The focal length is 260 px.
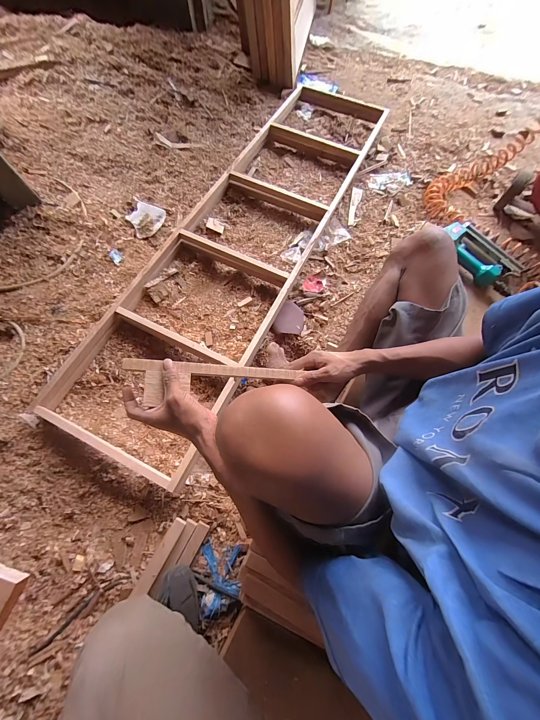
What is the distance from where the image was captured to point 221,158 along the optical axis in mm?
954

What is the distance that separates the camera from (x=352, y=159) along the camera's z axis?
946 mm

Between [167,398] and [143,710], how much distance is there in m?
0.382

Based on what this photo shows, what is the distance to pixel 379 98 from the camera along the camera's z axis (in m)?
1.129

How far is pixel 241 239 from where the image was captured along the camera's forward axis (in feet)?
2.767

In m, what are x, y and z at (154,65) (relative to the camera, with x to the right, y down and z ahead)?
(-0.474, -1.214, 1.088)

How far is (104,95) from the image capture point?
1.015 metres

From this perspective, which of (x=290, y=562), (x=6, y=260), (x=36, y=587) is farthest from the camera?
(x=6, y=260)

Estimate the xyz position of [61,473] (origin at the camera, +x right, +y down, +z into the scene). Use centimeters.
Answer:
(-47.2, 25.8, 59.8)

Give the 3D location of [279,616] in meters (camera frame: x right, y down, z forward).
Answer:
(0.016, 0.425, 0.438)

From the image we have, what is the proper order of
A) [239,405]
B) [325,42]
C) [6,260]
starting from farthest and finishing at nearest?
[325,42] → [6,260] → [239,405]

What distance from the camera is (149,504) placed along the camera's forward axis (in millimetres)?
590

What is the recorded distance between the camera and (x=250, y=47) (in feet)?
3.711

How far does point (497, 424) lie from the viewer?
0.736ft

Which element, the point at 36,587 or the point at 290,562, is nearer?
the point at 290,562

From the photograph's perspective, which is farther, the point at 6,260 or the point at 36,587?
the point at 6,260

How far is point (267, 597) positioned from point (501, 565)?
42.3 centimetres

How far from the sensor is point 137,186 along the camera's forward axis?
878 mm

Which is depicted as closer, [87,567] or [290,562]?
[290,562]

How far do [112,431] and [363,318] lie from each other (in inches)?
25.11

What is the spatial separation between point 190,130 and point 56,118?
46.2 centimetres

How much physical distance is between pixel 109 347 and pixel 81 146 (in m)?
0.762

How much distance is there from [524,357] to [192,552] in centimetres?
64.4
